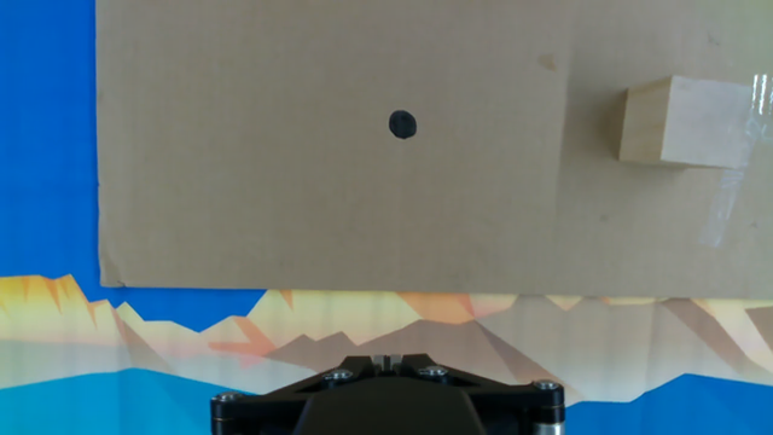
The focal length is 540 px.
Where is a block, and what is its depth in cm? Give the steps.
Pixel: (689, 114)
Edges: (683, 166), (690, 79)
Apparent span = √((690 − 683)² + (166 − 79)²) = 87 px
True span ≈ 6.0 cm
Depth = focal length × true span ÷ apparent span = 540 × 6.0 ÷ 87 = 37.2 cm
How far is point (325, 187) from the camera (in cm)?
42.7
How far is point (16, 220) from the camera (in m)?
0.41
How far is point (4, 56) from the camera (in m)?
0.40
